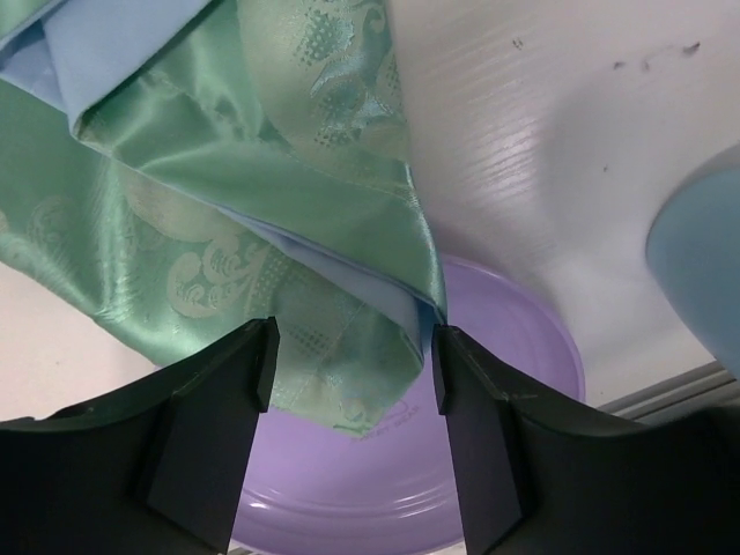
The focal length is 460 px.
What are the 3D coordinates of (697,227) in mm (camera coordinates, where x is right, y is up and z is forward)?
(125, 21, 171)

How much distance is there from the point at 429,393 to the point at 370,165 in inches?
4.73

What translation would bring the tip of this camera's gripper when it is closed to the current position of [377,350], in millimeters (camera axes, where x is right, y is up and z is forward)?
(9, -7, 4)

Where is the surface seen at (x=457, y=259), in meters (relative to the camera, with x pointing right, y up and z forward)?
(0.033, 0.008, 0.173)

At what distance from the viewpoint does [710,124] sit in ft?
0.571

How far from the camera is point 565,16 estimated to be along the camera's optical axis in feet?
0.491

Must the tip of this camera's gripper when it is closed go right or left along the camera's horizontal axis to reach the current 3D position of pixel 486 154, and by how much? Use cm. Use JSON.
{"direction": "right", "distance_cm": 5.0}

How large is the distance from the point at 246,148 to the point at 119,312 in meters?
0.073

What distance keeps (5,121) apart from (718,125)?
9.90 inches

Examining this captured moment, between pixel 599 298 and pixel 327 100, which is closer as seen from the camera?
pixel 327 100

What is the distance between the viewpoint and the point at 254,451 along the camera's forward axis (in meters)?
0.233

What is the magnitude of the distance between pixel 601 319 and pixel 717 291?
65mm

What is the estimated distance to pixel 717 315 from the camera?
156mm

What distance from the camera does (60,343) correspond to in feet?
0.636

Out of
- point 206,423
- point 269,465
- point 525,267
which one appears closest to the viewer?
point 206,423

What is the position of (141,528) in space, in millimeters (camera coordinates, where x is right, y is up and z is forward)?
(-37, -40, 73)

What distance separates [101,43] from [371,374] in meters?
0.128

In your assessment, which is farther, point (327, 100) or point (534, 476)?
point (327, 100)

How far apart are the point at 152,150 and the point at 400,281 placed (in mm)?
90

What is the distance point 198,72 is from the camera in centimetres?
14.0

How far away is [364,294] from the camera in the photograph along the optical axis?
14.1cm

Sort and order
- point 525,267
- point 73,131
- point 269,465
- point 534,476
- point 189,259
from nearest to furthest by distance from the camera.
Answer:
point 534,476 → point 73,131 → point 189,259 → point 525,267 → point 269,465

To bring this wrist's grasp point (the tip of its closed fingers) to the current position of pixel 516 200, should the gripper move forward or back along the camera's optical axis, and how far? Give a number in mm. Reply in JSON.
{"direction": "forward", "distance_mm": 33}

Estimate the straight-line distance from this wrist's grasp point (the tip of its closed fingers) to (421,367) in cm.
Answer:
2.6

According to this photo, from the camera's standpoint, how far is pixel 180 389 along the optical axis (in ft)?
0.292

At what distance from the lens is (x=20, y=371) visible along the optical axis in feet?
0.653

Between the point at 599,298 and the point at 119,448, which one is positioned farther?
the point at 599,298
